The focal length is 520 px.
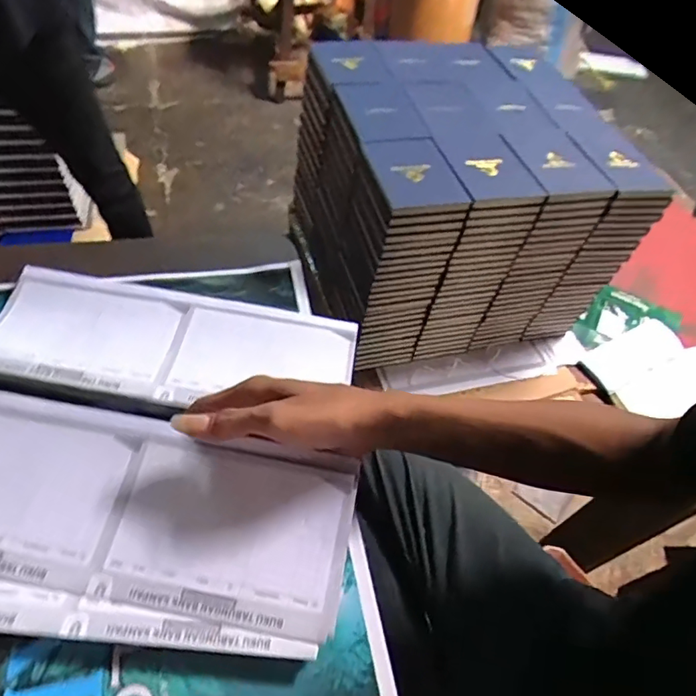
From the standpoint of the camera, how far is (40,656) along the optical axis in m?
0.32

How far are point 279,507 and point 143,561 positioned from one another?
9.3cm

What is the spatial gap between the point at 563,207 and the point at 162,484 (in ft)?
3.00

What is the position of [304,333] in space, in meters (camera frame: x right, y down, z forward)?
(-0.040, -0.013, 0.480)

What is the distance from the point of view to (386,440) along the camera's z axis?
0.37m

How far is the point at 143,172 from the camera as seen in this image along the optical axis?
193.3 centimetres

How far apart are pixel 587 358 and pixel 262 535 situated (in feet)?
4.12

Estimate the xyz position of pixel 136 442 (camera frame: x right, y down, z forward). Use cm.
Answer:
(-15.2, 6.7, 37.6)

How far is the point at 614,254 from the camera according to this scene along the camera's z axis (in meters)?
1.19

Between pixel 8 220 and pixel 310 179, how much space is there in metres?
0.84

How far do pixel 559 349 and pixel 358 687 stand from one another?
118.1 cm

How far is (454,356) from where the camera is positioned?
1316 millimetres

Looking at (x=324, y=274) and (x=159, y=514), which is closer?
(x=159, y=514)

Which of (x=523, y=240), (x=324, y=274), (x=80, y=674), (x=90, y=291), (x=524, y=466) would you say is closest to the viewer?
(x=80, y=674)

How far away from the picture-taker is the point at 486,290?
115.8 centimetres

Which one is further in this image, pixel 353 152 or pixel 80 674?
pixel 353 152

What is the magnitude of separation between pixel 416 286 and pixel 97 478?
0.82 meters

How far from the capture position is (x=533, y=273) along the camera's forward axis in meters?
1.16

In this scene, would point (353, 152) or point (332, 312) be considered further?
point (332, 312)

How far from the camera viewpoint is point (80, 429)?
1.243 ft

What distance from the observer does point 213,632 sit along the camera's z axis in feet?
1.06

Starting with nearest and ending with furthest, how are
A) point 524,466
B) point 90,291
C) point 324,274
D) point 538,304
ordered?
point 524,466 < point 90,291 < point 538,304 < point 324,274

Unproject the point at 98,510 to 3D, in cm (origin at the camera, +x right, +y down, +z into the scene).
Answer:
(-16.8, 11.0, 35.4)
